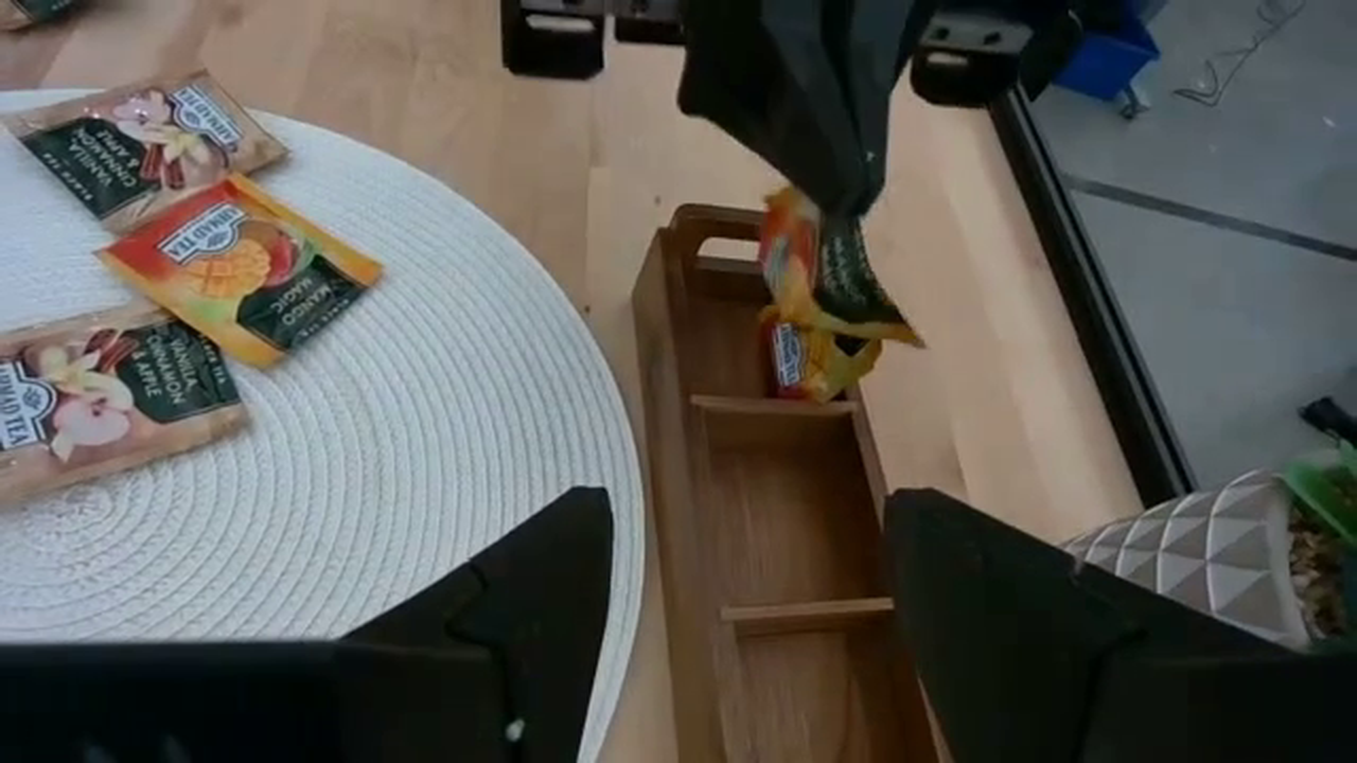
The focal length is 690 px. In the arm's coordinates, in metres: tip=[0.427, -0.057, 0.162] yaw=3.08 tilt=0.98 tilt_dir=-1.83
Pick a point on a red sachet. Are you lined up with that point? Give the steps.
Red sachet: pixel (787, 361)
Where the gripper would land, going straight down: (582, 687)
Gap right in the image ~ 0.074 m
Gap up in the image ~ 0.132 m
Image right, in the arm's axes = (cos(yaw), sin(yaw)) = (cos(3.08), sin(3.08)) = (-0.998, 0.062)
Image up, in the arm's axes = (-sin(yaw), cos(yaw)) = (-0.062, -0.998)
Move = gap right * image right + gap up * image up = 0.074 * (-0.998, 0.062) + 0.132 * (-0.062, -0.998) = (-0.082, -0.127) m
New position = tip + move = (0.427, -0.057) + (-0.082, -0.127) = (0.345, -0.184) m
Distance to move = sqrt((-0.082)**2 + (-0.127)**2) = 0.151 m
Lined up (within 0.02 m)? 0.151 >= 0.02, so no
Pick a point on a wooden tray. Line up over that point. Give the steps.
Wooden tray: pixel (675, 488)
Where the gripper would land, going straight down: (582, 687)
Gap right in the image ~ 0.025 m
Gap up in the image ~ 0.066 m
Image right, in the arm's axes = (cos(yaw), sin(yaw)) = (cos(3.08), sin(3.08)) = (-0.998, 0.062)
Image up, in the arm's axes = (-sin(yaw), cos(yaw)) = (-0.062, -0.998)
Move = gap right * image right + gap up * image up = 0.025 * (-0.998, 0.062) + 0.066 * (-0.062, -0.998) = (-0.029, -0.064) m
New position = tip + move = (0.427, -0.057) + (-0.029, -0.064) = (0.398, -0.121) m
Distance to move = sqrt((-0.029)**2 + (-0.064)**2) = 0.070 m
Lined up before the move (within 0.02 m)? 0.070 >= 0.02, so no
